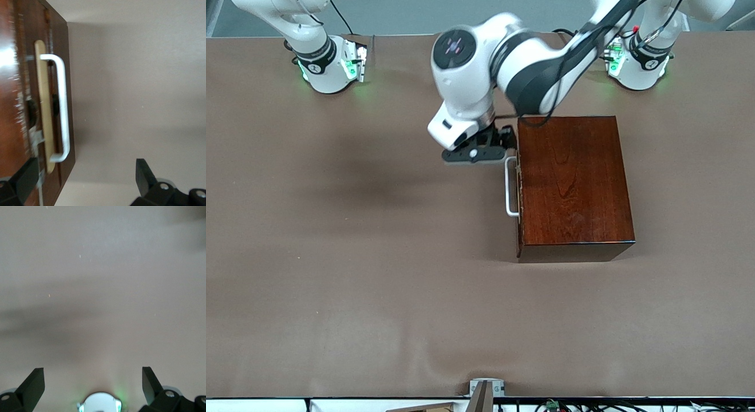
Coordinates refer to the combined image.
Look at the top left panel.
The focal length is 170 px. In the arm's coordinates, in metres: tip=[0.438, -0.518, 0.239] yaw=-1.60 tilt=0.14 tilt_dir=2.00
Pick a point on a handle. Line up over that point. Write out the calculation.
Handle: pixel (61, 107)
Where the gripper would land: (105, 115)
Error right in the image ≈ -0.054 m
Error up in the image ≈ 0.045 m
Image right, in the arm's axes = (cos(yaw), sin(yaw)) = (cos(-1.60), sin(-1.60)) = (-0.029, -1.000)
Image up, in the arm's axes = (-sin(yaw), cos(yaw)) = (1.000, -0.029)
Move = error right × image right + error up × image up = -0.054 × (-0.029, -1.000) + 0.045 × (1.000, -0.029) = (0.047, 0.053) m
New position = tip + move = (0.438, -0.518) + (0.047, 0.053) = (0.485, -0.465) m
Distance to move = √(0.047² + 0.053²) = 0.071 m
Lined up to begin with (within 0.02 m)? 0.071 ≥ 0.02, so no
